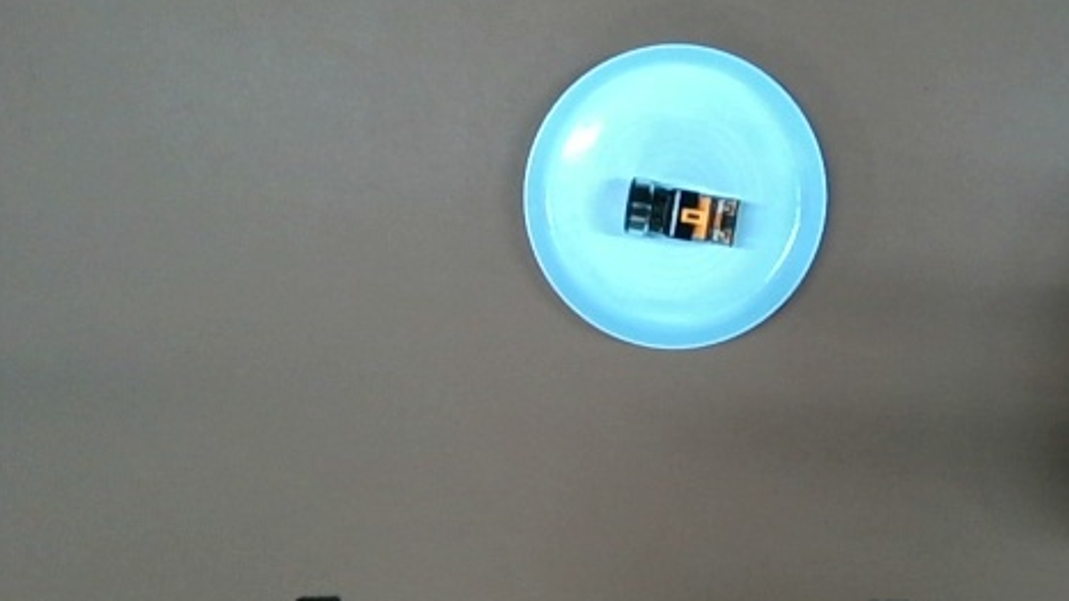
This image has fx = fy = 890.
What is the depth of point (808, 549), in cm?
59.4
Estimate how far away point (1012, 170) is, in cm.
55.9
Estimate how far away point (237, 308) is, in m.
0.570
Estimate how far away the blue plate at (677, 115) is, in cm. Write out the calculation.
Actual span ~ 18.6 cm
Edge pixels: (674, 44), (674, 347)
Apparent span = 347 - 44 = 303 px
Depth = focal length * actual span / apparent span = 890 * 18.6 / 303 = 54.6 cm
